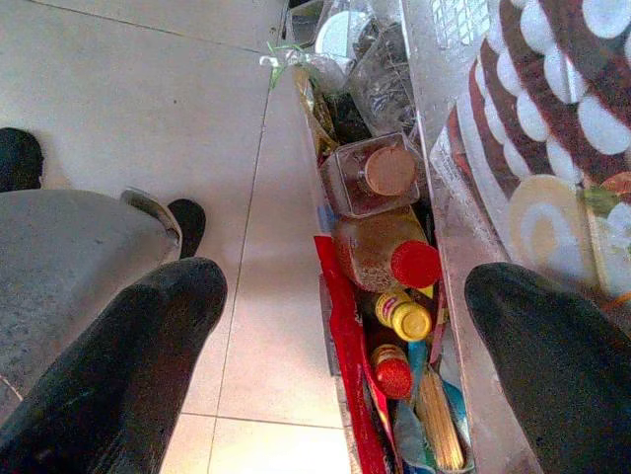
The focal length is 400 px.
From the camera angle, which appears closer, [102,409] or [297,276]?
[102,409]

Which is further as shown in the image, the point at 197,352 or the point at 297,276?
the point at 297,276

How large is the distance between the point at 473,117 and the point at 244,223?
0.544 meters

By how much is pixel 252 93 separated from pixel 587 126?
1.900 ft

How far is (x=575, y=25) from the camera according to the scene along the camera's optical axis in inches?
3.34

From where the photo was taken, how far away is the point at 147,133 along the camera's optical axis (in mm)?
600

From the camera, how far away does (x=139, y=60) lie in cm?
58.4

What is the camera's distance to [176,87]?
596 millimetres

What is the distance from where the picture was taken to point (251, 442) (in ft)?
2.270

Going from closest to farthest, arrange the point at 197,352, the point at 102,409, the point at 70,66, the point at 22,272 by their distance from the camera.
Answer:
the point at 102,409
the point at 197,352
the point at 22,272
the point at 70,66

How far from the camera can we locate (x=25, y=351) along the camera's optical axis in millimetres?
107

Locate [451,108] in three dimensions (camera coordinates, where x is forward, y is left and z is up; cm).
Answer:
(13.9, -4.7, 4.3)

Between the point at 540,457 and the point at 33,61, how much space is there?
723 mm

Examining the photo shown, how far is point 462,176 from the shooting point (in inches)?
5.41

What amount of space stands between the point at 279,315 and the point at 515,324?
606 millimetres

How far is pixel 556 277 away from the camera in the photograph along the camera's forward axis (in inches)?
3.95

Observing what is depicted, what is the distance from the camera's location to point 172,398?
7.6cm

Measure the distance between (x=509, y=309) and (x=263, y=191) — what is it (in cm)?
57.4

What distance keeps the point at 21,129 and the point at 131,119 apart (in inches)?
6.14

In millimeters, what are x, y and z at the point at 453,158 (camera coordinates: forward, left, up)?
(142, -49, 26)

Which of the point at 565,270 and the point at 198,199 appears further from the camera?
the point at 198,199

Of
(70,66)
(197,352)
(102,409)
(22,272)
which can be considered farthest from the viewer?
(70,66)

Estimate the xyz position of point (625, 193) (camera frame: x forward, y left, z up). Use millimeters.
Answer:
(88, -68, 9)
